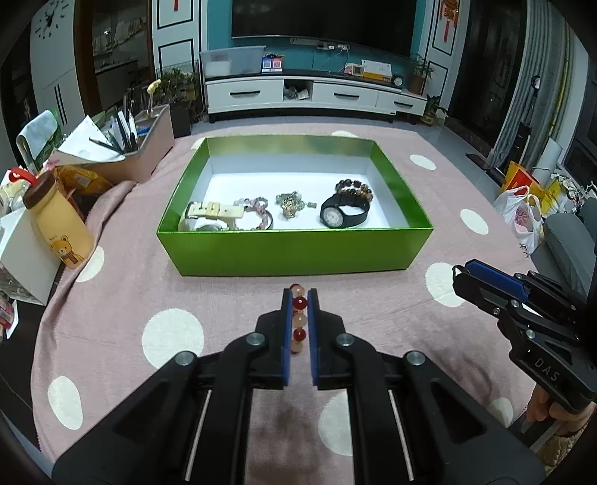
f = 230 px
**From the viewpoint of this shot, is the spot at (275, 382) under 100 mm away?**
yes

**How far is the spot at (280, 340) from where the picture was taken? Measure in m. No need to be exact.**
0.08 m

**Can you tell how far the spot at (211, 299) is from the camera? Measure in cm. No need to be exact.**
22 cm

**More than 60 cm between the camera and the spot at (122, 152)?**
no

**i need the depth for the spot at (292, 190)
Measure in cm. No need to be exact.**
35 cm

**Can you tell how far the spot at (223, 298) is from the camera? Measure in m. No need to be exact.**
0.23 m

